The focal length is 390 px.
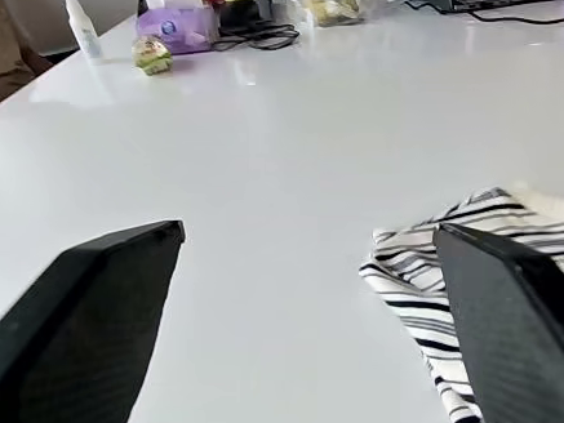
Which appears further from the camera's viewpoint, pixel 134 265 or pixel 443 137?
pixel 443 137

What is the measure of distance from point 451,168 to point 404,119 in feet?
0.333

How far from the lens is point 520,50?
499 millimetres

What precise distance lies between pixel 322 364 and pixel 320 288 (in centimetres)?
4.9

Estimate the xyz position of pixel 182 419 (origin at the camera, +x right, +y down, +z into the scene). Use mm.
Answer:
(-44, 93, 178)

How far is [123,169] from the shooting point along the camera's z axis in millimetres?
384

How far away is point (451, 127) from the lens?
35.9 cm

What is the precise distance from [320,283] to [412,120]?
0.231 metres

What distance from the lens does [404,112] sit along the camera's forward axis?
40.0cm

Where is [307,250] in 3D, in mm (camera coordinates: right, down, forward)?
(17, 26, 253)

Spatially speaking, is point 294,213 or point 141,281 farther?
point 294,213

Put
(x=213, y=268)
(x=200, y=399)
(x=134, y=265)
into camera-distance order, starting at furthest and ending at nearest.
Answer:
1. (x=213, y=268)
2. (x=200, y=399)
3. (x=134, y=265)

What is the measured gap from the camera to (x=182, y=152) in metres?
0.395

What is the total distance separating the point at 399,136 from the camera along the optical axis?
360 mm

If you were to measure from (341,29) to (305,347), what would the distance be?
662mm

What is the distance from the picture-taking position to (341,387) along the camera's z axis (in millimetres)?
176

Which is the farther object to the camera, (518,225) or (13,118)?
(13,118)

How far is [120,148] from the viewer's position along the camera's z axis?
42.3cm

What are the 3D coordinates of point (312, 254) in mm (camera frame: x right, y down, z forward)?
(20, 28, 250)

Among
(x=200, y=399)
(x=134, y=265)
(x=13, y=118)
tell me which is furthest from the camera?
(x=13, y=118)

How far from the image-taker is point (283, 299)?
22.4 cm

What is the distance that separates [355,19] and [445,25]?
0.588 feet
